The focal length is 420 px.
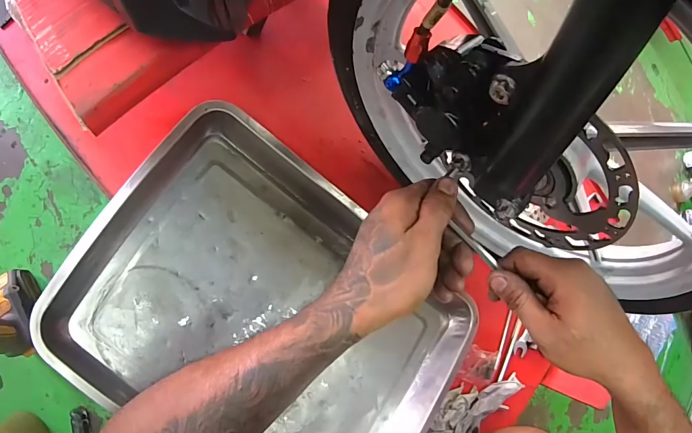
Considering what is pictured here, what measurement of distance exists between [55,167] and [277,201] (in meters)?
0.38

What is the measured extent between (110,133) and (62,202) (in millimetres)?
196

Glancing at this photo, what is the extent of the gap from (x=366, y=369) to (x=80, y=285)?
0.35 m

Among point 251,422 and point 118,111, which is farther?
point 118,111

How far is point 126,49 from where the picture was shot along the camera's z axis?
0.28 metres

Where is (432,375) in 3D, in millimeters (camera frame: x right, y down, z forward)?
(112, 207, 505)

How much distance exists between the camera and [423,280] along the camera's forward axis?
27.2 cm

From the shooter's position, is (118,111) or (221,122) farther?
(221,122)

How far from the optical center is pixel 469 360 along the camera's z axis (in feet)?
1.78

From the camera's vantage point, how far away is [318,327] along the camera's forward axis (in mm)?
261

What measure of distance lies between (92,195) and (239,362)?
1.440 feet

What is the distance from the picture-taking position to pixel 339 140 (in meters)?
0.54

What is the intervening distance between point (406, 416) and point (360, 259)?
31.6cm

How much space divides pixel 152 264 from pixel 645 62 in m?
1.69

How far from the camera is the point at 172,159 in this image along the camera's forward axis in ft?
1.41

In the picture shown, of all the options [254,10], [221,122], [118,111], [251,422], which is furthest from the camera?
[221,122]

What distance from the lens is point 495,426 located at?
569 mm

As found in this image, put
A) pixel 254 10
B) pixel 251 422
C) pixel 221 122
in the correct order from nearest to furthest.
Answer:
pixel 251 422
pixel 254 10
pixel 221 122

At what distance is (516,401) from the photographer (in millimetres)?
580

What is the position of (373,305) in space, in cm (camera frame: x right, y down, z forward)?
(1.8, 5.9, 26.8)

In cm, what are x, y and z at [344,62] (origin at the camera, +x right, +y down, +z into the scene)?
(-0.2, -14.9, 38.2)

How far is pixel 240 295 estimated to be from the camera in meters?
0.45
